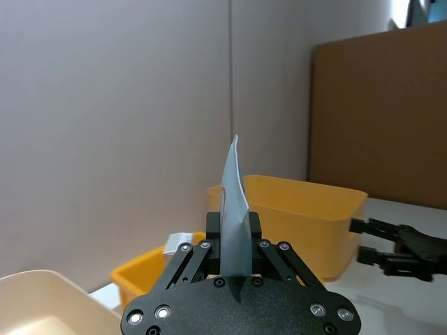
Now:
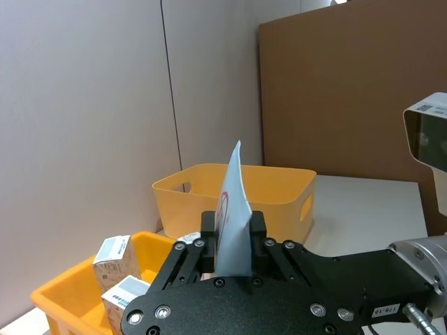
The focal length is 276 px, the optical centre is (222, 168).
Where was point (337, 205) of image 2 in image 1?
hidden
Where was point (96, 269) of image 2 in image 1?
[165, 258]
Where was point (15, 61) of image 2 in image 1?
[115, 76]
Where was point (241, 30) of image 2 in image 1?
[298, 50]
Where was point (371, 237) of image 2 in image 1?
hidden
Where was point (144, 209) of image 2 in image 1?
[197, 212]
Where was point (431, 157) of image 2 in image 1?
out of view
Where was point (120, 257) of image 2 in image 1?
hidden
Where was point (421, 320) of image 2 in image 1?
out of view
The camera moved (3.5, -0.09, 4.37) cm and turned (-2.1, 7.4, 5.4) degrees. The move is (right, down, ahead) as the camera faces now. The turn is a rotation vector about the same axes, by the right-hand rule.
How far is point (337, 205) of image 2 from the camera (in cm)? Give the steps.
In image 1: hidden, so can't triangulate
Depth ~ 68.8 cm
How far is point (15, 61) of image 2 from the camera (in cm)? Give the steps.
In image 1: (115, 76)
Lens distortion: small
With the camera's turn undone = (115, 76) rotated by (2.1, -7.4, -5.4) degrees = (60, 71)
Disparity in x = 60 - 15 = 45 px
Pixels from centre = 60 - 222 = -162 px
Depth = (focal length * move right - pixels from centre * move ahead) / disparity = (276 * 3.5 - (-162) * 4.37) / 45 = (966 - (-707.94)) / 45 = 1673.94 / 45 = 37.2 cm
